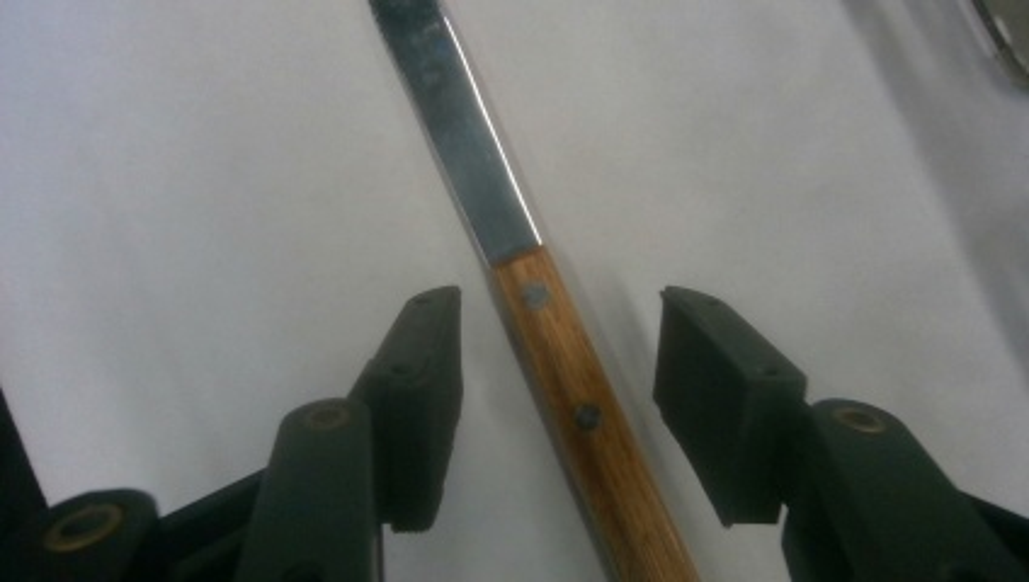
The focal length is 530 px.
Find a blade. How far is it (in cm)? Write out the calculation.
Position in the image: (430, 59)
Opposite edges: (429, 135), (486, 110)
Size in pixels = sqrt((486 - 429)^2 + (135 - 110)^2) = 62 px
True size: about 1.5 cm
Depth = focal length * true size / size in pixels = 530 * 1.5 / 62 = 12.8 cm
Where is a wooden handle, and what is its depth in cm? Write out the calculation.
Position in the image: (605, 466)
Opposite edges: (559, 440), (619, 413)
Size in pixels = sqrt((619 - 559)^2 + (440 - 413)^2) = 66 px
True size: about 1.4 cm
Depth = focal length * true size / size in pixels = 530 * 1.4 / 66 = 11.2 cm
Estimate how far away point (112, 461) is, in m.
0.122
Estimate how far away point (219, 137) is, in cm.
12.6
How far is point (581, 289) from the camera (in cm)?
12.3
